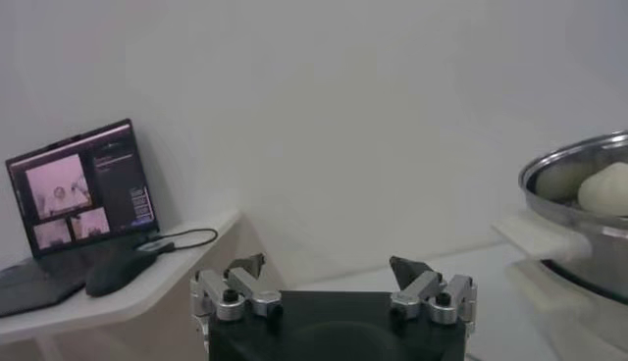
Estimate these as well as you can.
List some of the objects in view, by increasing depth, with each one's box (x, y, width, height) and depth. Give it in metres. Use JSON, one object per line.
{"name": "white steamed bun", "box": [578, 163, 50, 53], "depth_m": 0.374}
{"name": "metal steamer pot", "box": [519, 130, 109, 174], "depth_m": 0.412}
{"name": "black computer mouse", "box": [85, 249, 75, 48], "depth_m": 0.456}
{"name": "black laptop", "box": [0, 120, 158, 196], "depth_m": 0.738}

